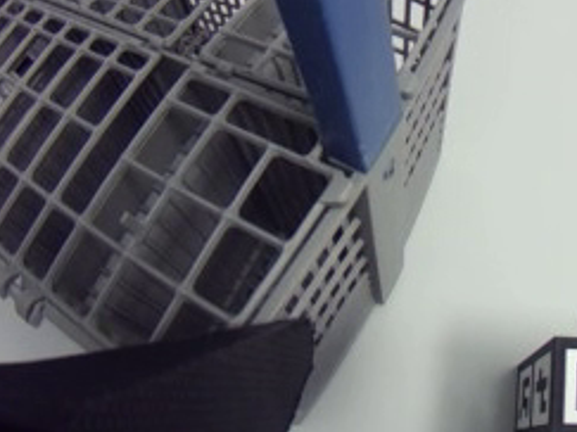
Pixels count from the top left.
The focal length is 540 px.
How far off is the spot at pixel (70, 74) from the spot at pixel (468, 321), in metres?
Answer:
Around 0.180 m
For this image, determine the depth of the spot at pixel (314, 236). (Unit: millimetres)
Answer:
Around 119 mm
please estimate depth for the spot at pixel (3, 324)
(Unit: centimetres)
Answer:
Around 26.2 cm
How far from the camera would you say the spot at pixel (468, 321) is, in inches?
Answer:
Around 8.5 in
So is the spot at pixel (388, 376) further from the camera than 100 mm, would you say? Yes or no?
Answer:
Yes
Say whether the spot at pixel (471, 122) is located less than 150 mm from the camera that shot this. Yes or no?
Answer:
No
